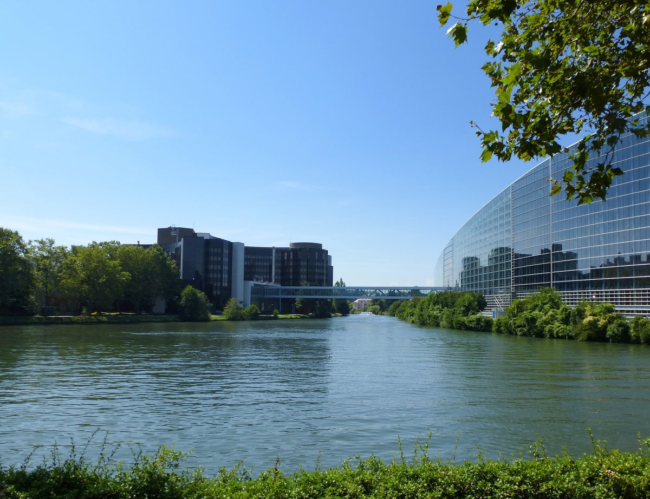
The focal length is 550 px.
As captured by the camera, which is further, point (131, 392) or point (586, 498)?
point (131, 392)

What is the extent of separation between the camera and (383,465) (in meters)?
12.2

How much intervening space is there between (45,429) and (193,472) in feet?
33.1

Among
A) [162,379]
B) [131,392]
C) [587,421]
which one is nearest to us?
[587,421]

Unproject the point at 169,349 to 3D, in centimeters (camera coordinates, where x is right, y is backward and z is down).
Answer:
(-1746, -6206, 1124)

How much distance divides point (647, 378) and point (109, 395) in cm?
3642

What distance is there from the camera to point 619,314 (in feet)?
259

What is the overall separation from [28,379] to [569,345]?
207ft

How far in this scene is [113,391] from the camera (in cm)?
3238

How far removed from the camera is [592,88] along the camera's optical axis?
33.8ft

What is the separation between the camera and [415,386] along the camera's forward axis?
3562cm

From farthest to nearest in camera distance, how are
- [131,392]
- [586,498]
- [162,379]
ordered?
[162,379] → [131,392] → [586,498]

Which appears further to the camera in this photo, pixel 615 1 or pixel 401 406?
pixel 401 406

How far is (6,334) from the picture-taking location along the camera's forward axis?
7762cm

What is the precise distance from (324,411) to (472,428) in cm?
723

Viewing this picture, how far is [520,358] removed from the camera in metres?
55.0

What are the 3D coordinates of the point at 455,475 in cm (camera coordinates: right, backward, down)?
(251, -1058, 434)

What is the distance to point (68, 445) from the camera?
18734mm

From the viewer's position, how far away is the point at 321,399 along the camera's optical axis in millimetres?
30547

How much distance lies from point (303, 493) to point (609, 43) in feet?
36.4

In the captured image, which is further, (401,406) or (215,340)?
(215,340)

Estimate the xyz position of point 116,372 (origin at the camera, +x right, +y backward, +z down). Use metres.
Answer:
(-15.49, -40.94, 9.14)

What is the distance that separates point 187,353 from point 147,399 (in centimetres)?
2736
